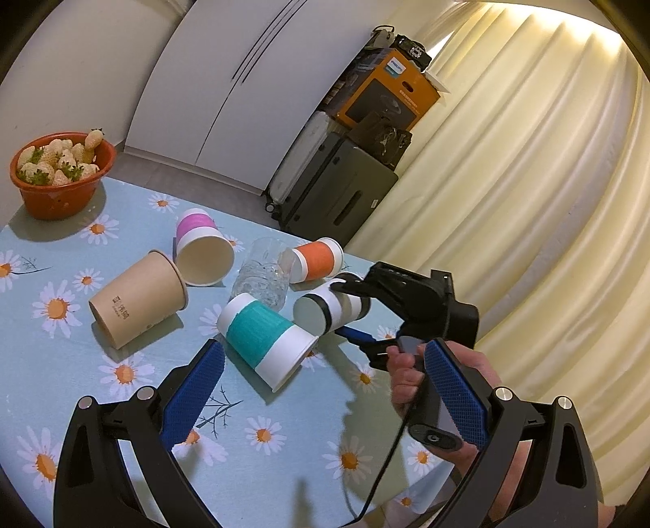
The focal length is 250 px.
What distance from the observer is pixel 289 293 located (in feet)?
1.265

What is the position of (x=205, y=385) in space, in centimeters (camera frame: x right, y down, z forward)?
(-5.0, 4.7, 8.8)

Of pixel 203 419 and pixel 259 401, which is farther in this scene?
pixel 259 401

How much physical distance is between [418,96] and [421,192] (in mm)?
596

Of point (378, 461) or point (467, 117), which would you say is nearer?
point (378, 461)

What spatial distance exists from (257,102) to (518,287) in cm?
154.0

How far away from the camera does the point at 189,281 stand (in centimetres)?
27.2

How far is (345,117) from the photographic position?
113.2 cm

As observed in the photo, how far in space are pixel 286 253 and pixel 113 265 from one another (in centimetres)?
23.0

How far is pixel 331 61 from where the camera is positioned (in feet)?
3.531

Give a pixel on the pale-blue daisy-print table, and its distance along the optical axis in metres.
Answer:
(284, 438), 0.207 metres

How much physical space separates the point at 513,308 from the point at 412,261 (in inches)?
20.97

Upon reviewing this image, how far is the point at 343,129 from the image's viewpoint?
120.1 cm

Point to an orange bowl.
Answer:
(60, 178)

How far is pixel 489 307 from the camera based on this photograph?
2.563ft

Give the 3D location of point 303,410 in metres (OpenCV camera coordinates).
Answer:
(-0.025, 0.153, 0.246)

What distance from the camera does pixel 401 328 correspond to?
246 millimetres

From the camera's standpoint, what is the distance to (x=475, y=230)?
2.932 feet

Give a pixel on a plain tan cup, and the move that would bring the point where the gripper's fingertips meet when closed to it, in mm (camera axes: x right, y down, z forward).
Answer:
[137,299], offset (-158, -12, 37)

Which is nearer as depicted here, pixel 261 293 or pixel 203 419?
pixel 203 419

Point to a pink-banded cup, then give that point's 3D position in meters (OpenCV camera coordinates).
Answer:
[199,235], at (-0.138, -0.039, 0.248)

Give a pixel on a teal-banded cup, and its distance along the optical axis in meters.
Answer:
[265, 339], 0.222 meters
